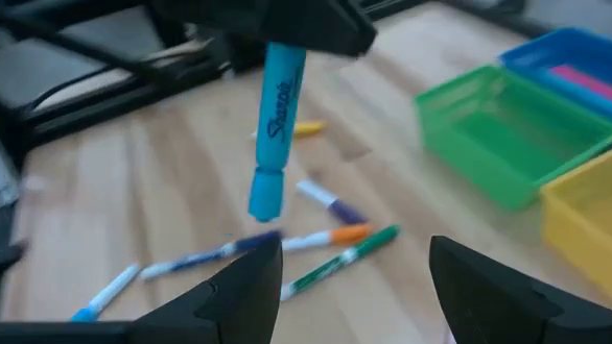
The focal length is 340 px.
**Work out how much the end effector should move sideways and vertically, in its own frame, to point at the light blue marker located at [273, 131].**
Left 3.4 centimetres, up 2.5 centimetres

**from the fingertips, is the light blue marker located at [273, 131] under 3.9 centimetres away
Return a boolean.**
False

